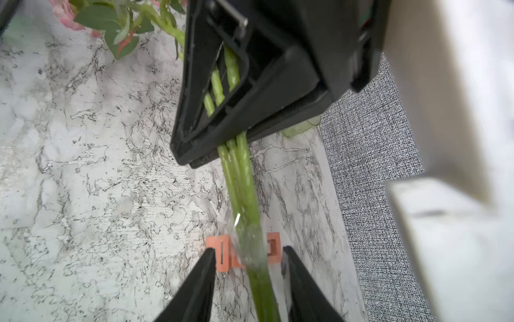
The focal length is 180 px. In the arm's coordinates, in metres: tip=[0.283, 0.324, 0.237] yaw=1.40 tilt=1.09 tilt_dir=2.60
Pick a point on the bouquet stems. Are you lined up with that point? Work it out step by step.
Bouquet stems: at (241, 178)
Where the gripper would land if it went straight down: (162, 261)
Gap right in the picture ≈ -0.023 m (measured in the arm's xy plane; from this camera angle, the point appears right of the landing spot)
Gap up in the picture ≈ 0.028 m
Picture right, in the arm's axes = (cos(yaw), sin(yaw)) = (cos(1.40), sin(1.40)) = (0.170, 0.985)
Picture up, in the arm's axes = (-sin(yaw), cos(yaw)) = (-0.985, 0.170)
Move = gap right * picture right + gap up * picture up = -0.023 * (0.170, 0.985) + 0.028 * (-0.985, 0.170) = (-0.031, -0.018) m
Target = tip + move = (0.283, 0.324) + (-0.031, -0.018) = (0.252, 0.306) m
Distance to move = sqrt((-0.031)^2 + (-0.018)^2) = 0.036 m
Lined up (within 0.02 m)? 0.036 >= 0.02, so no
